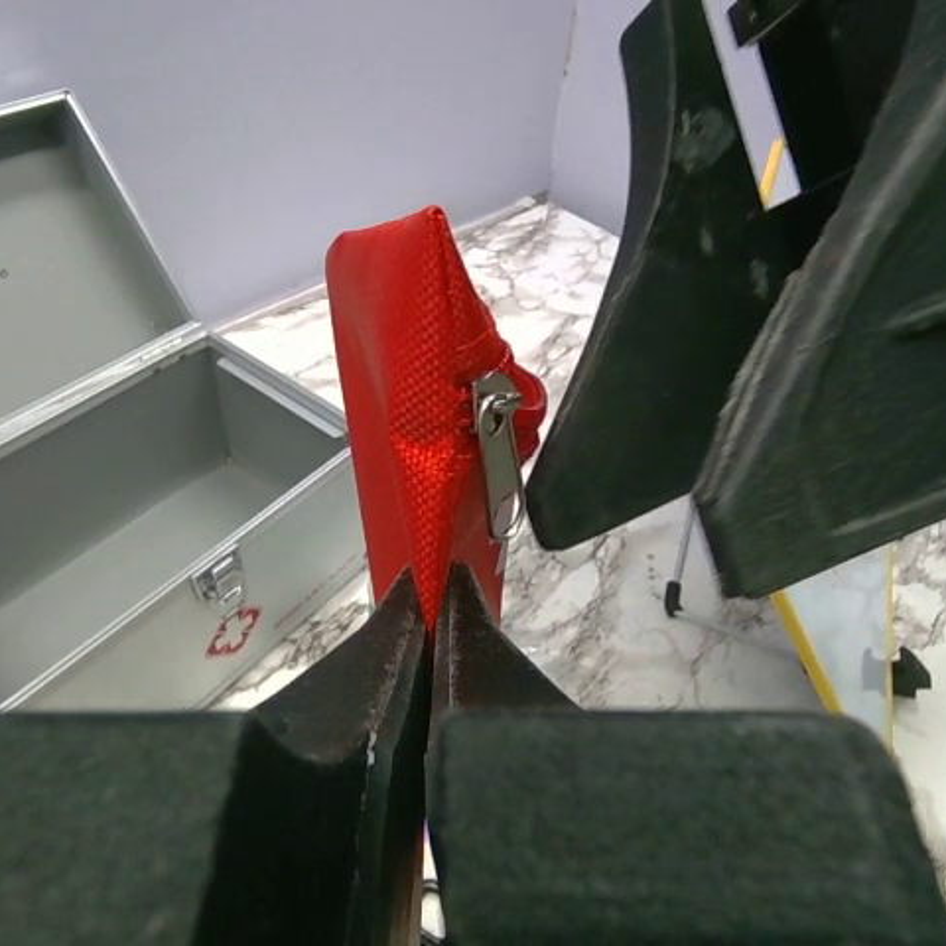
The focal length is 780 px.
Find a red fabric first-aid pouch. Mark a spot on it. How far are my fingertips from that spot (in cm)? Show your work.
Where the fingertips would meet: at (440, 580), depth ≈ 14.9 cm
Red fabric first-aid pouch: at (444, 414), depth ≈ 10.8 cm
Forward = object depth - fingertip depth = 10.8 - 14.9 = -4.1 cm
Right of the fingertips ≈ 0.2 cm
Down from the fingertips ≈ -2.8 cm
Distance = √(forward² + right² + down²) = √((-4.1)² + 0.2² + (-2.8)²) = 5.0 cm
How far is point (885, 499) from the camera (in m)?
0.093
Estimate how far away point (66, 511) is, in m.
0.503
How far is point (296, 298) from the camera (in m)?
0.775
